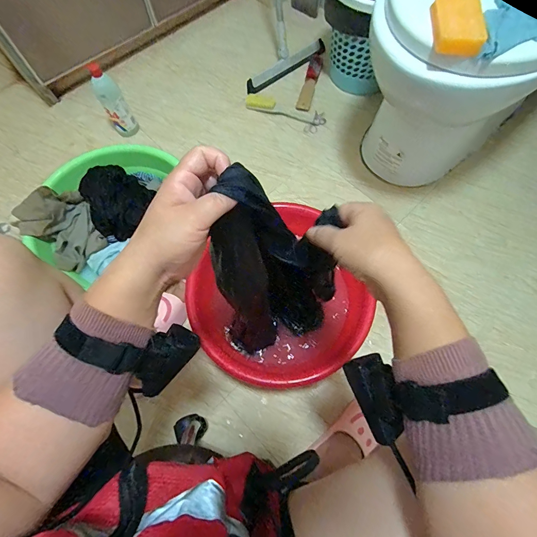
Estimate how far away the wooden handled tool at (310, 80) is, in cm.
102.1
